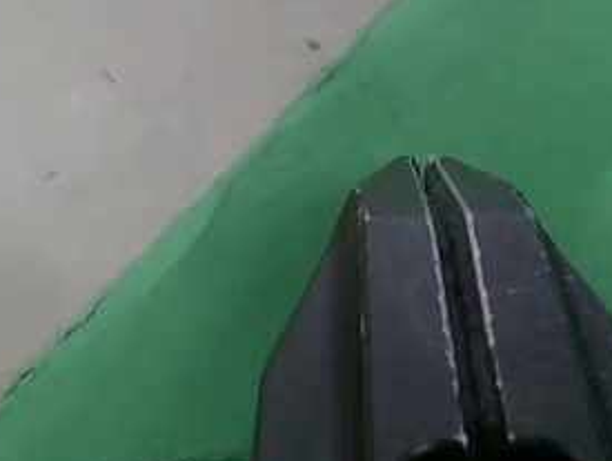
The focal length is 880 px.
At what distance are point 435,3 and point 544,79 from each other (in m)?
0.020

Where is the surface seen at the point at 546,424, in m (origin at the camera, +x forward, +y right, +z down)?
(0.060, 0.016, 0.013)

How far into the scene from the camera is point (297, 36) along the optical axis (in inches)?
4.71

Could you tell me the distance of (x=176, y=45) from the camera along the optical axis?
0.117 metres

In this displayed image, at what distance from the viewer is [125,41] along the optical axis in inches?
4.56

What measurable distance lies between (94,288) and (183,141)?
0.072 ft

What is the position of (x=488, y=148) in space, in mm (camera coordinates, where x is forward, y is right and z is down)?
(110, 23, -11)

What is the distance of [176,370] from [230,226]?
18mm

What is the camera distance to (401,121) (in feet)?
0.366

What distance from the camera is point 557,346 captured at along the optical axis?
0.063 meters

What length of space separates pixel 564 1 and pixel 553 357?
0.263ft

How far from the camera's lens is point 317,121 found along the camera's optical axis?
0.111m

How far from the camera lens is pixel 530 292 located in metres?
0.066

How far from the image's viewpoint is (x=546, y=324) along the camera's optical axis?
65 millimetres

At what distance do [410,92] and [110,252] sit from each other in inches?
1.71

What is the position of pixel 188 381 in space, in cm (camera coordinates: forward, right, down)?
(9.2, -1.2, 1.5)

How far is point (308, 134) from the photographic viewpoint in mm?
109
